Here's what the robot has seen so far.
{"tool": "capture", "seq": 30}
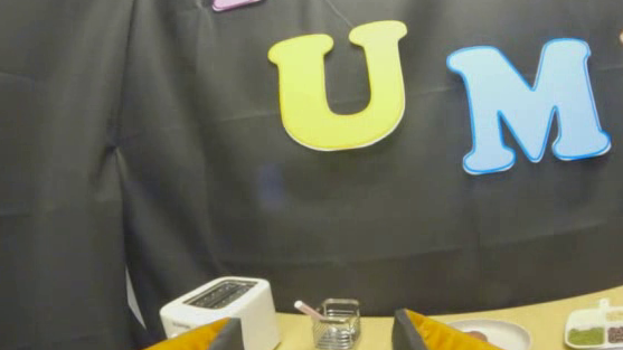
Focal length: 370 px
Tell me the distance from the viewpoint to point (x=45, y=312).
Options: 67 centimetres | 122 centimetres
67 centimetres
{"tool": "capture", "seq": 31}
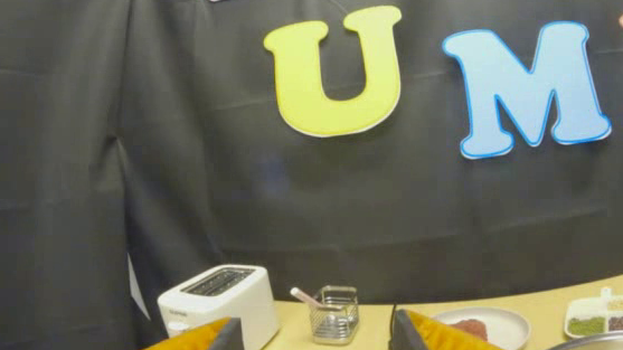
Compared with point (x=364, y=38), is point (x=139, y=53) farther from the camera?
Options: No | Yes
Yes
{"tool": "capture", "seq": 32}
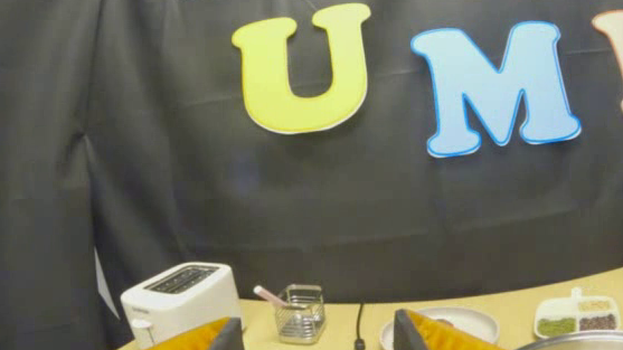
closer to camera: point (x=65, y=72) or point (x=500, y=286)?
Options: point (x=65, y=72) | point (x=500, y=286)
point (x=500, y=286)
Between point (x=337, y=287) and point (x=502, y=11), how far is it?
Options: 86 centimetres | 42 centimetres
86 centimetres
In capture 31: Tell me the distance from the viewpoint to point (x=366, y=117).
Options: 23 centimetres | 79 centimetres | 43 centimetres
79 centimetres
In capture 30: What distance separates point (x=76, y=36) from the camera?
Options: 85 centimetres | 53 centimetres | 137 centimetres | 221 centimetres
85 centimetres
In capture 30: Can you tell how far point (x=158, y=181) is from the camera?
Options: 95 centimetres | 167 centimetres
95 centimetres
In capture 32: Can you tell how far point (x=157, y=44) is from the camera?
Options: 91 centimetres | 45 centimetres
91 centimetres
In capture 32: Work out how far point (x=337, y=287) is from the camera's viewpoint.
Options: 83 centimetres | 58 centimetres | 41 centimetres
83 centimetres
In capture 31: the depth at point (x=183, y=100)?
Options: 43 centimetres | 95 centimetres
95 centimetres
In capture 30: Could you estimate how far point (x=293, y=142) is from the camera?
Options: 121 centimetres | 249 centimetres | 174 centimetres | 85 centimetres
85 centimetres
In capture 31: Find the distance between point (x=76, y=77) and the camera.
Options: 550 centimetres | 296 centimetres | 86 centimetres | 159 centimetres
86 centimetres
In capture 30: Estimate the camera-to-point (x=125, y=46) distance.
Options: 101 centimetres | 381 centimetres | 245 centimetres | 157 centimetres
101 centimetres
